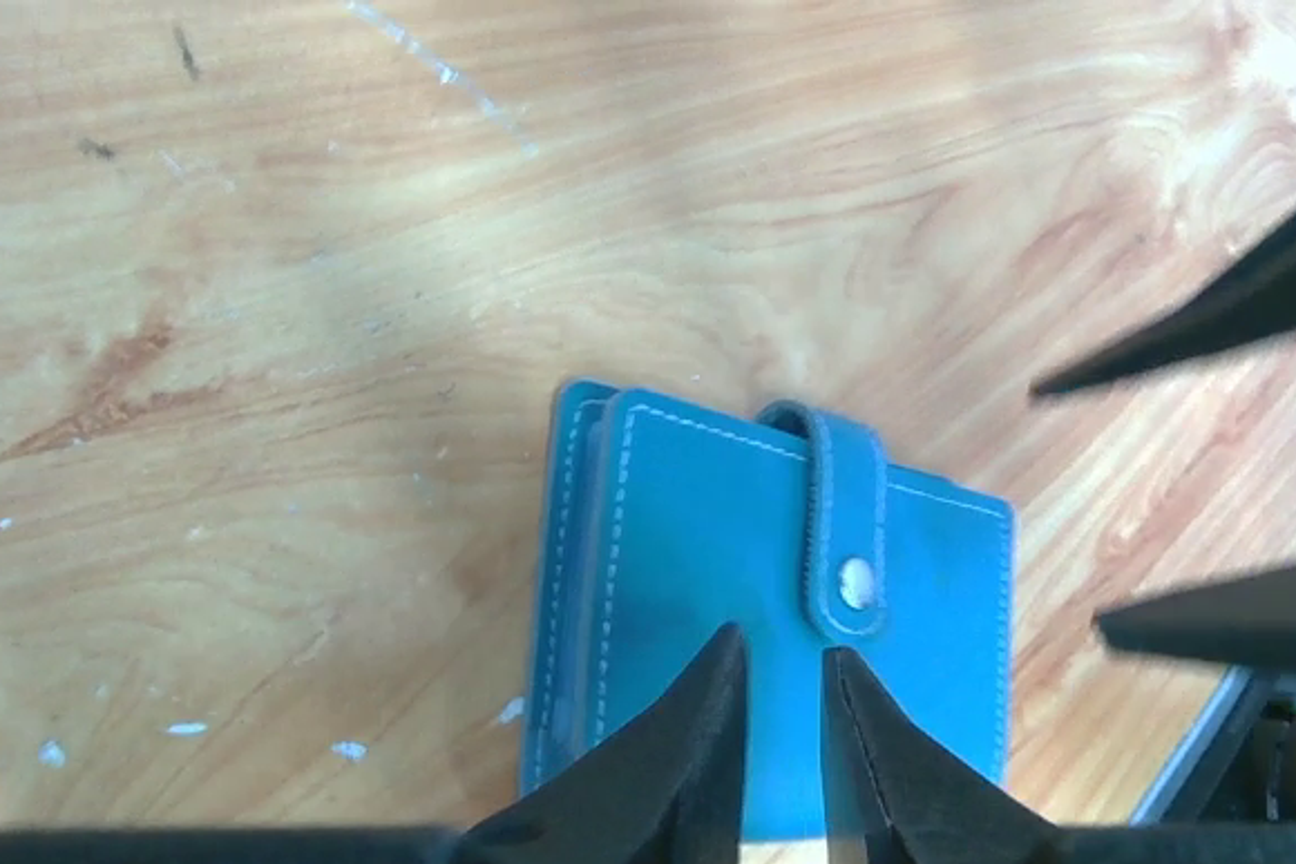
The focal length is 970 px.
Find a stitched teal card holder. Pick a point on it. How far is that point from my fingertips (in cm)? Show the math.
Where the fingertips would meet: pixel (783, 666), depth ~ 14.9 cm
Stitched teal card holder: pixel (727, 519), depth ~ 16.4 cm
Forward = object depth - fingertip depth = 16.4 - 14.9 = 1.5 cm
Right of the fingertips ~ -1.0 cm
Down from the fingertips ~ -2.3 cm
Total distance = sqrt(forward**2 + right**2 + down**2) = sqrt(1.5**2 + (-1.0)**2 + (-2.3)**2) = 2.9 cm
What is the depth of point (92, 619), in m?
0.12
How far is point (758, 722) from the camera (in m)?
0.17
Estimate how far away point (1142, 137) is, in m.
0.32
